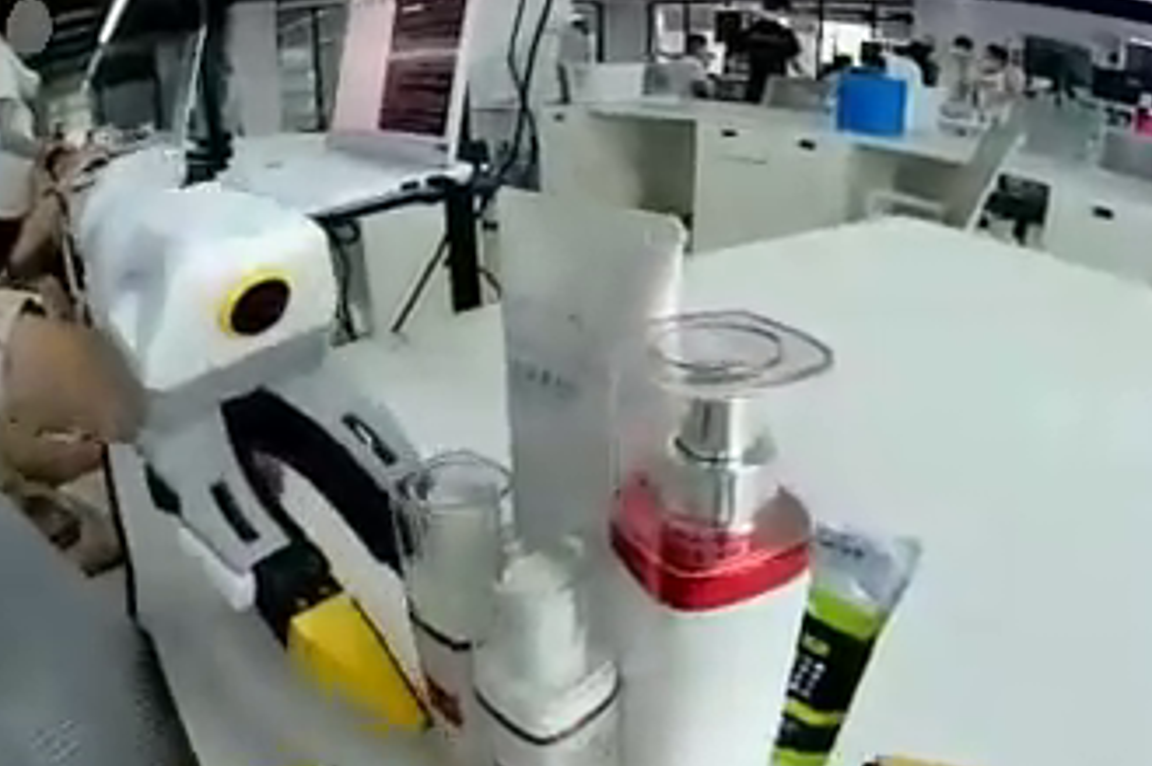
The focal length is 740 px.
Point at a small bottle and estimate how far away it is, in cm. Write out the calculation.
Location: (547, 687)
Opposite edges: (477, 710), (618, 710)
Span in the image = 618 - 477 = 141 px
Real span ≈ 3.3 cm
Depth = focal length * real span / span in the image = 740 * 3.3 / 141 = 17.3 cm
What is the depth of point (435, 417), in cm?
48.0
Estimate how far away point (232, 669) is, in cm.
27.4
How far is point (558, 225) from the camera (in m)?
0.171
